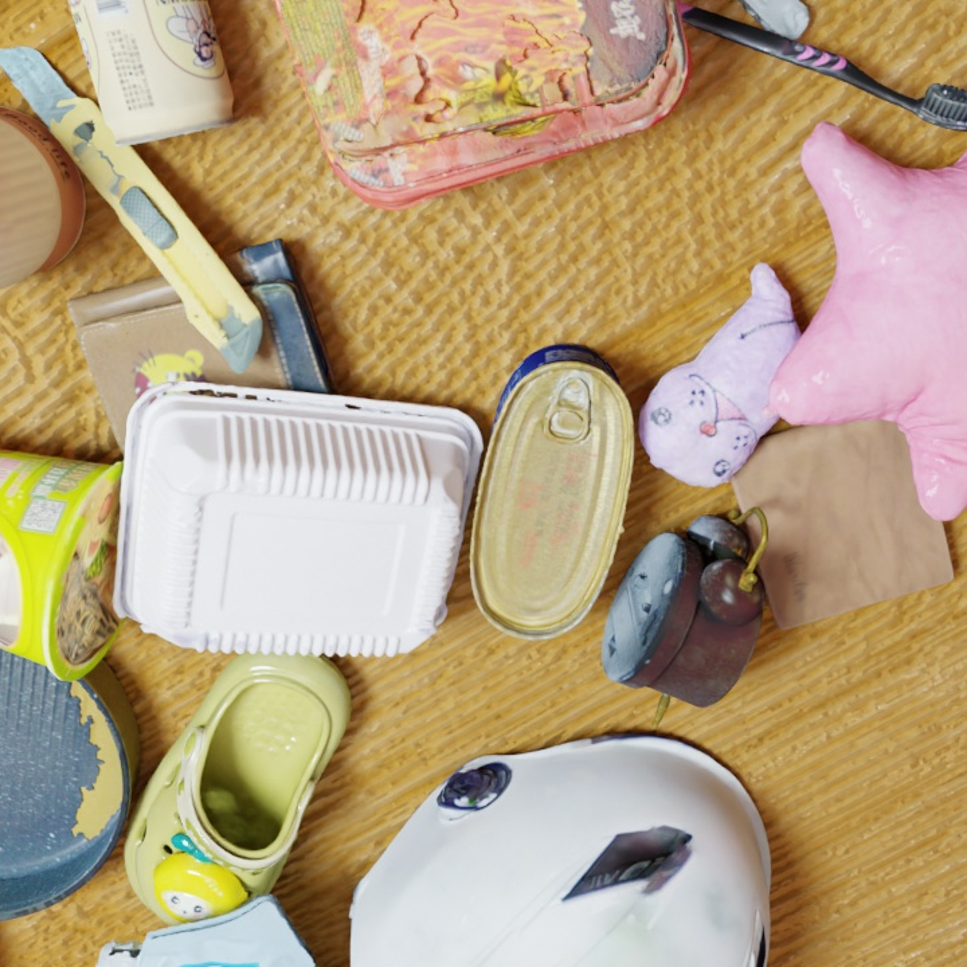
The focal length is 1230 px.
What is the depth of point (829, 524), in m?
0.644
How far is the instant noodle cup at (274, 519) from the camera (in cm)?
60.3
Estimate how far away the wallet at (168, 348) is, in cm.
61.2
